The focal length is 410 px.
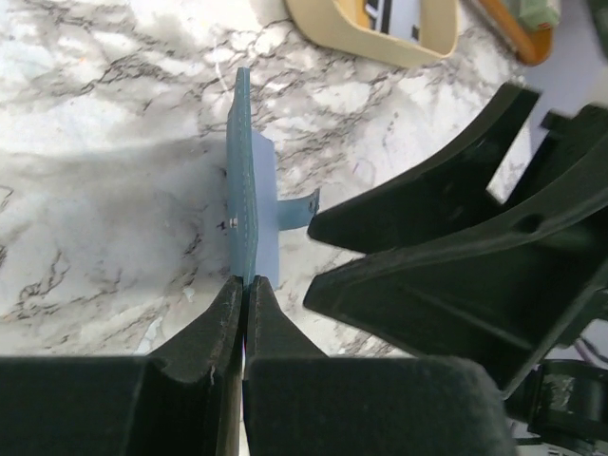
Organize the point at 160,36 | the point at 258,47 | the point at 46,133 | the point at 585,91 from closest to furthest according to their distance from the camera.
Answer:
the point at 46,133 → the point at 160,36 → the point at 258,47 → the point at 585,91

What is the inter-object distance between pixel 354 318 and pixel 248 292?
0.06m

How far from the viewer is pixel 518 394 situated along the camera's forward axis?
0.46 m

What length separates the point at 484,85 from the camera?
1.797ft

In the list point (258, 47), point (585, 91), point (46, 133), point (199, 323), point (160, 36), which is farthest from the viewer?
point (585, 91)

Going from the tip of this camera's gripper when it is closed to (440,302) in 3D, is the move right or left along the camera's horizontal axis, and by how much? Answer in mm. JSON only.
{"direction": "right", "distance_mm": 70}

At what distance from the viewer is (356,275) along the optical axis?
155 mm

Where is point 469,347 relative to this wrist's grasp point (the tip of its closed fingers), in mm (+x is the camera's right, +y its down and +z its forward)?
(83, 25, 14)

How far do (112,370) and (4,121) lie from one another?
0.20m

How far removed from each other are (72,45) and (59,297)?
0.13 metres

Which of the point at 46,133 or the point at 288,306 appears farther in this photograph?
the point at 288,306

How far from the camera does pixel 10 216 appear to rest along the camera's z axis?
176 millimetres

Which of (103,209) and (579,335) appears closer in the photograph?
(579,335)

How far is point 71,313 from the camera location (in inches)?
7.69

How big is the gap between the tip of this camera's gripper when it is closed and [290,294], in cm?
15.8

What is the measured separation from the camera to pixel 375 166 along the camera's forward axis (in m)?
0.38

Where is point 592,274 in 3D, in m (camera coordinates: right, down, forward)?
(0.089, 0.014, 0.134)

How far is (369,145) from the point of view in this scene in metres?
0.37

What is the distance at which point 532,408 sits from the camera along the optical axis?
0.45 meters

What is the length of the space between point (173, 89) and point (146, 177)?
0.06 metres

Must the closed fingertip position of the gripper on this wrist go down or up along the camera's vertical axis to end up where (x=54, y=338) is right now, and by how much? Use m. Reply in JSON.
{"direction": "down", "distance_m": 0.034}

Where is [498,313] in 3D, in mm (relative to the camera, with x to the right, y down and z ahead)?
(71, 31, 156)

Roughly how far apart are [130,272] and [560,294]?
194 mm

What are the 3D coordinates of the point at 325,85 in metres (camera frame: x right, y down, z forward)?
(0.016, -0.113, 0.329)

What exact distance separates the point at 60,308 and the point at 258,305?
0.449 ft

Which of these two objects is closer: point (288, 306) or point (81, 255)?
point (81, 255)

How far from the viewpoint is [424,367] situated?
0.04 m
